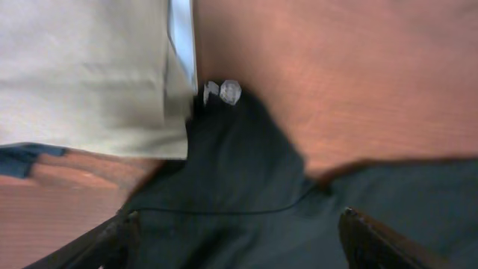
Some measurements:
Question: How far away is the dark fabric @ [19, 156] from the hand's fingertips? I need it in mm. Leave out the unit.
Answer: 186

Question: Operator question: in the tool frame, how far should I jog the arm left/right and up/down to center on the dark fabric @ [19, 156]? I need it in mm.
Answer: left by 165, then down by 21

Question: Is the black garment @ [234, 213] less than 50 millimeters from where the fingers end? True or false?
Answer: false

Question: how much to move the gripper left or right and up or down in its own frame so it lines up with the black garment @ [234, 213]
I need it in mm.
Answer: left by 5, then down by 80

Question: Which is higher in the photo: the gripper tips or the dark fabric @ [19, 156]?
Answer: the dark fabric @ [19, 156]

